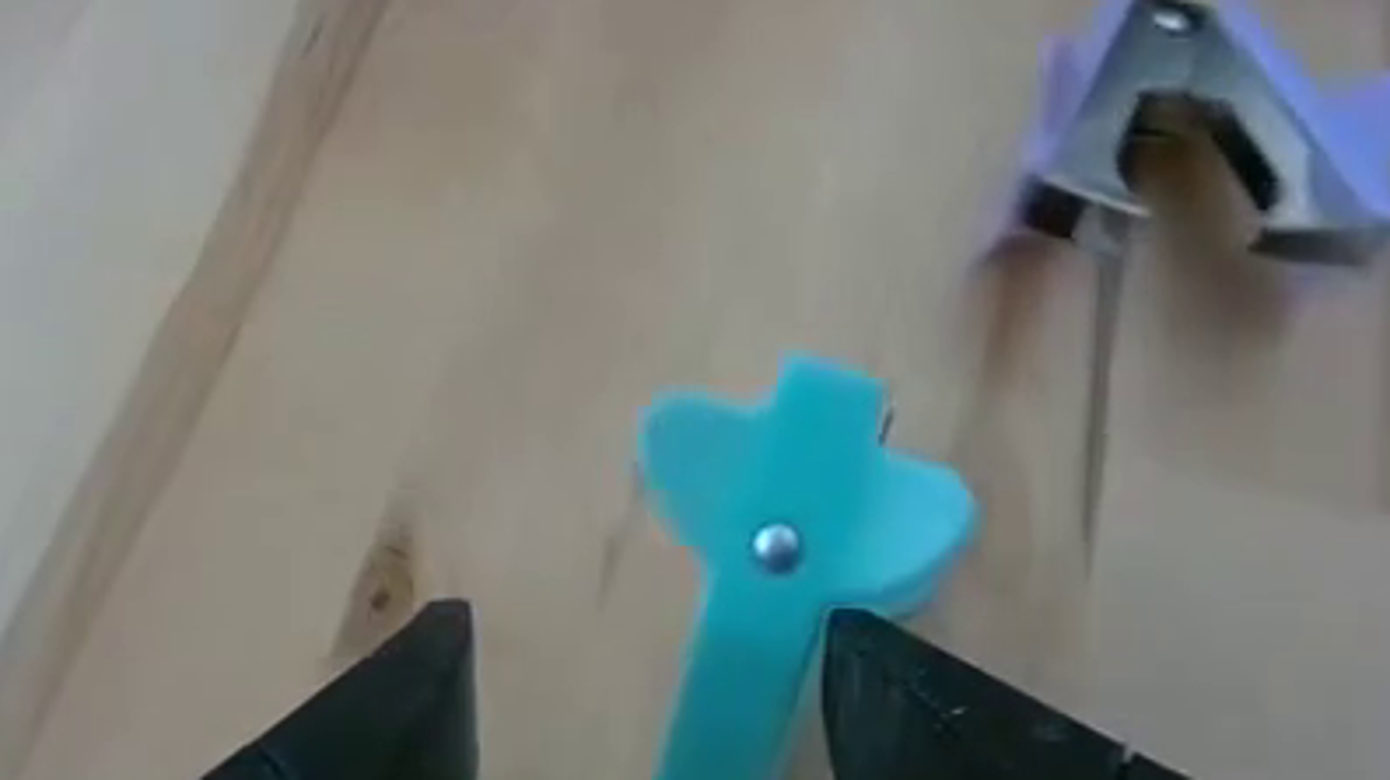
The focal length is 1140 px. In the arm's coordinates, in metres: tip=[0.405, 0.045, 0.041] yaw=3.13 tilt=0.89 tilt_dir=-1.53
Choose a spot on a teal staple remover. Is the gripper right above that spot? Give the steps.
Teal staple remover: at (824, 522)
Spot straight below the gripper: (653, 703)
Gap right in the image ≈ 0.019 m
Gap up in the image ≈ 0.015 m
Image right, in the arm's axes = (cos(yaw), sin(yaw)) = (cos(3.13), sin(3.13)) = (-1.000, 0.012)
Image up, in the arm's axes = (-sin(yaw), cos(yaw)) = (-0.012, -1.000)
Move = gap right · image right + gap up · image up = 0.019 · (-1.000, 0.012) + 0.015 · (-0.012, -1.000) = (-0.019, -0.015) m
New position = tip + move = (0.405, 0.045) + (-0.019, -0.015) = (0.386, 0.030) m
Length of the move = √((-0.019)² + (-0.015)²) = 0.024 m
Lined up (within 0.02 m)? 0.024 ≥ 0.02, so no
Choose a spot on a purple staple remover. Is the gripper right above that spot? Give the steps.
Purple staple remover: at (1174, 57)
Spot straight below the gripper: (653, 703)
Gap right in the image ≈ 0.076 m
Gap up in the image ≈ 0.087 m
Image right, in the arm's axes = (cos(yaw), sin(yaw)) = (cos(3.13), sin(3.13)) = (-1.000, 0.012)
Image up, in the arm's axes = (-sin(yaw), cos(yaw)) = (-0.012, -1.000)
Move = gap right · image right + gap up · image up = 0.076 · (-1.000, 0.012) + 0.087 · (-0.012, -1.000) = (-0.077, -0.086) m
New position = tip + move = (0.405, 0.045) + (-0.077, -0.086) = (0.328, -0.041) m
Length of the move = √((-0.077)² + (-0.086)²) = 0.115 m
Lined up (within 0.02 m)? 0.115 ≥ 0.02, so no
